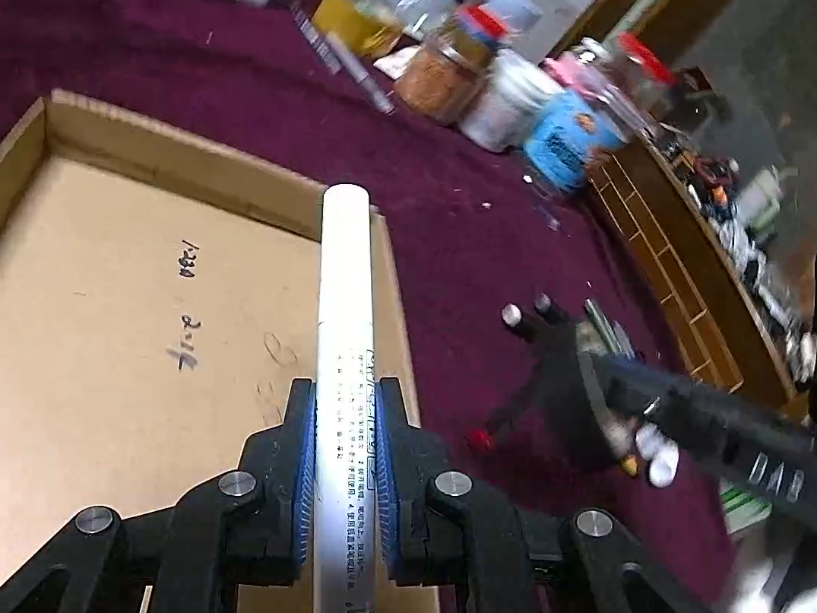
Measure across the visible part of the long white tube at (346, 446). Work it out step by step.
Actual span ≈ 1.3 cm
Edges: (316, 447), (373, 446)
Span in pixels = sqrt((373 - 316)^2 + (447 - 446)^2) = 57 px
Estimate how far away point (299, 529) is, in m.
0.070
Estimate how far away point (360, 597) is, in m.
0.085
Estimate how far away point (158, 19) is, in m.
0.339
